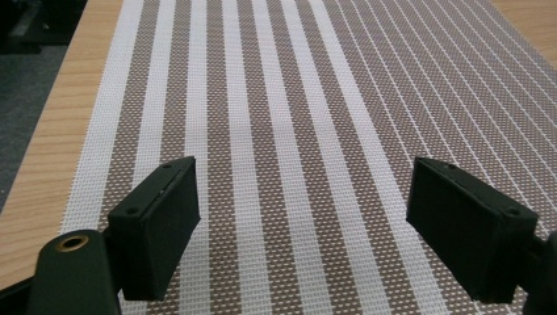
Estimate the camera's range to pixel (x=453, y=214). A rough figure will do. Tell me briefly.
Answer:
8 cm or so.
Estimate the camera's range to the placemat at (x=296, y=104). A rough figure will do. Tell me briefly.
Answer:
Approximately 16 cm.
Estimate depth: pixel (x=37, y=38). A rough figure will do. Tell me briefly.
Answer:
112 cm from the camera.
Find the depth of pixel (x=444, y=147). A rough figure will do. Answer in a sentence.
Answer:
I'd estimate 15 cm.
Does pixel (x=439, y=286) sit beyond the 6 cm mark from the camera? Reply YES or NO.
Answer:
YES
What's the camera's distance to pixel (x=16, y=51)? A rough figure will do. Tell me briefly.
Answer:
Estimated at 109 cm.
